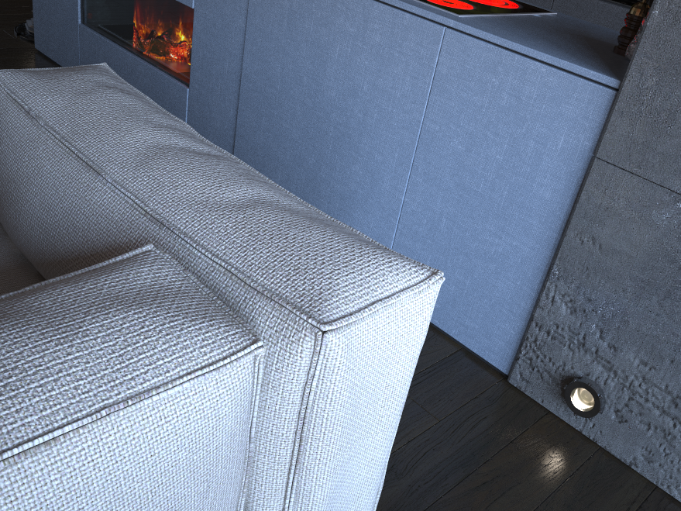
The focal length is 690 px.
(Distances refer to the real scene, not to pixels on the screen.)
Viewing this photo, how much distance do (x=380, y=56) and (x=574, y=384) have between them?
1.01m

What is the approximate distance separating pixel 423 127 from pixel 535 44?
1.21ft

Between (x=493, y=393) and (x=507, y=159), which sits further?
(x=493, y=393)

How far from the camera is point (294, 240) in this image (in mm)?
992

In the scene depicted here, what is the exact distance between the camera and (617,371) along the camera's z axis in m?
1.62

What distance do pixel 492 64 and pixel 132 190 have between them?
0.97 meters

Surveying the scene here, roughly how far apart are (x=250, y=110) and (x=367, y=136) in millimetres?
557

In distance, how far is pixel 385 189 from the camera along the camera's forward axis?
2.02 metres

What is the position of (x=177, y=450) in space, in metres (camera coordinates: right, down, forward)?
(-0.18, 0.22, 0.77)

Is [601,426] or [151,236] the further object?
[601,426]

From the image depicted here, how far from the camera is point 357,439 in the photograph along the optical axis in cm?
103

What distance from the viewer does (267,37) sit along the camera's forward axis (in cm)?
223

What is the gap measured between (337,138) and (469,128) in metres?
0.49

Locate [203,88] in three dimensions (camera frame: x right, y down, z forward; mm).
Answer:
(-510, -620, 2561)

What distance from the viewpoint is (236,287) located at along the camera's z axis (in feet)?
3.10

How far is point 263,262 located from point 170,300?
0.16 metres

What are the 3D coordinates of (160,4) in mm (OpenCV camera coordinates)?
(-691, -965, 2648)

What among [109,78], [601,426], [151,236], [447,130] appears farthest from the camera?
[447,130]

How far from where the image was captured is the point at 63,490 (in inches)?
26.6

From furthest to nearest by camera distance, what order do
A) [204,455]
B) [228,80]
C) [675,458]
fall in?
[228,80]
[675,458]
[204,455]

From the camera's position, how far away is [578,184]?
5.20 feet

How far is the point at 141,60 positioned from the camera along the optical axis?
2.83 metres

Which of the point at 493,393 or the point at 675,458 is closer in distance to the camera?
the point at 675,458
